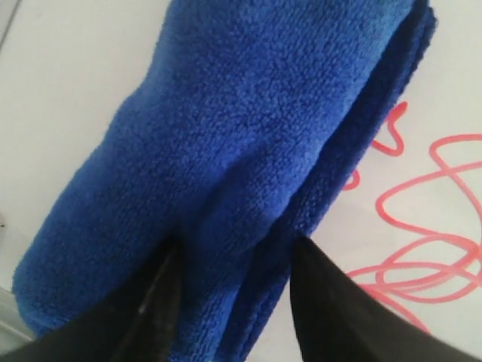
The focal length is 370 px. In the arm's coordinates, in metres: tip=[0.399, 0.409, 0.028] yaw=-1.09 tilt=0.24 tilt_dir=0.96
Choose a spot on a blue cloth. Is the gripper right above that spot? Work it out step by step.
Blue cloth: at (258, 107)
Spot straight below the gripper: (238, 264)
Error right in the image ≈ 0.006 m
Error up in the image ≈ 0.050 m
Image right, in the arm's axes = (cos(yaw), sin(yaw)) = (cos(-1.09), sin(-1.09)) = (0.462, -0.887)
Image up, in the arm's axes = (-sin(yaw), cos(yaw)) = (0.887, 0.462)
Move = error right × image right + error up × image up = 0.006 × (0.462, -0.887) + 0.050 × (0.887, 0.462) = (0.047, 0.018) m
Goal = tip + move = (0.399, 0.409) + (0.047, 0.018) = (0.446, 0.427) m
Distance to move = √(0.047² + 0.018²) = 0.050 m
Lined up (within 0.02 m)? 0.050 ≥ 0.02, so no
